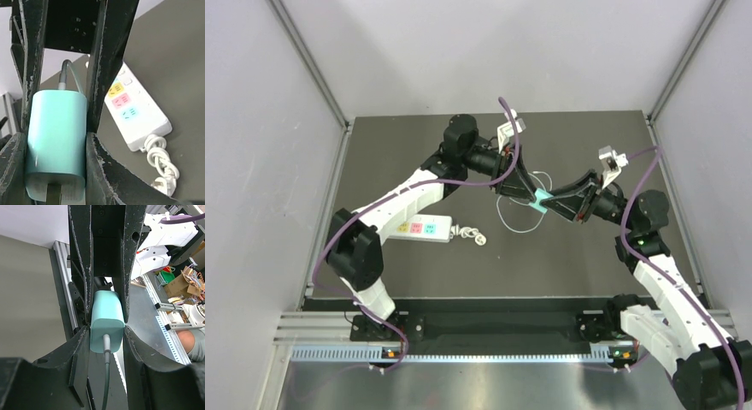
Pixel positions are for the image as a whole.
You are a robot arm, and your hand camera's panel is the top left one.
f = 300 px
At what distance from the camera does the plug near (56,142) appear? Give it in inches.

5.0

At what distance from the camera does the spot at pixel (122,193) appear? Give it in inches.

3.1

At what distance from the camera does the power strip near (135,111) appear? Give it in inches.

21.9

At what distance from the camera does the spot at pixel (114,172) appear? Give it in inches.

3.8

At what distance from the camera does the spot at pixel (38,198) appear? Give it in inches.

5.3

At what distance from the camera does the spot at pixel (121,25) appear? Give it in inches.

6.3

